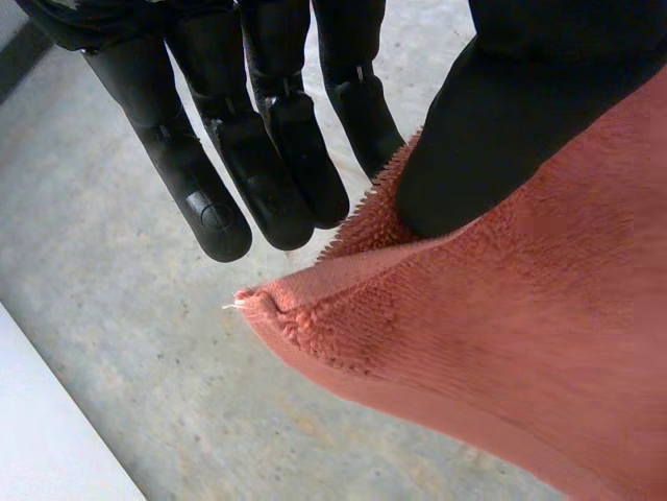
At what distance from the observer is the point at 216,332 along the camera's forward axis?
0.628 m

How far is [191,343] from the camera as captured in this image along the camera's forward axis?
63.6 cm

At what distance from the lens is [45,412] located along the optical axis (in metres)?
0.618

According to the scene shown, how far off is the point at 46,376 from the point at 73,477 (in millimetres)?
206

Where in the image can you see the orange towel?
(521, 334)

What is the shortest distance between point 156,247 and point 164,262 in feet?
0.123

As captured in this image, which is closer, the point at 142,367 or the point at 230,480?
the point at 230,480

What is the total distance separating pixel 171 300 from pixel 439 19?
0.662 m

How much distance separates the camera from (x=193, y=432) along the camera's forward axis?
1.913 feet

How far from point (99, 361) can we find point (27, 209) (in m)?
0.444

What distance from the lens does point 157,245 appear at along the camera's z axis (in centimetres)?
72.8

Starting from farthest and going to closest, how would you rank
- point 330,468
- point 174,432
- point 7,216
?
point 7,216 → point 174,432 → point 330,468

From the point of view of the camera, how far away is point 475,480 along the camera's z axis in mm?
453

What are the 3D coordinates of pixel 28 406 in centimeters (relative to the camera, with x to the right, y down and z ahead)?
(-46.2, 23.0, 61.3)

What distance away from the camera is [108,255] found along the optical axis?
760mm

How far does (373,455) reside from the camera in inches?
19.51

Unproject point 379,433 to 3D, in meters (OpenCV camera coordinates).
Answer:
(0.056, 0.221, 0.502)

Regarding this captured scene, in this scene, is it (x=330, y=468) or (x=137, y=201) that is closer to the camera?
(x=330, y=468)
